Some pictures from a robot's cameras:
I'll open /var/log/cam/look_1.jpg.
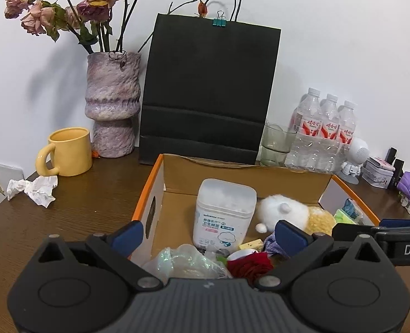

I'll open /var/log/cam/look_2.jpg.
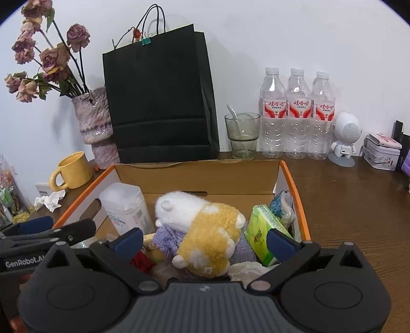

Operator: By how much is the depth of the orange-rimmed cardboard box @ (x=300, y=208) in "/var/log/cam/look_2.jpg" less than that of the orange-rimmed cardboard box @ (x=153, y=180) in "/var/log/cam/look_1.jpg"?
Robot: 5.8 cm
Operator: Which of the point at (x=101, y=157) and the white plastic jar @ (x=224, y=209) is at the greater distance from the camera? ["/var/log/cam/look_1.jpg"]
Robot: the point at (x=101, y=157)
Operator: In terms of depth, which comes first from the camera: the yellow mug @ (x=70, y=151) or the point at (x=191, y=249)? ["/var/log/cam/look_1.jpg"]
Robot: the point at (x=191, y=249)
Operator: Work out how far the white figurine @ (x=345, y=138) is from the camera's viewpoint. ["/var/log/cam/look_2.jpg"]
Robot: around 37.2 cm
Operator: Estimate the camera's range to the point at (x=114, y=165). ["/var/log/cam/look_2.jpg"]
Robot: around 36.3 cm
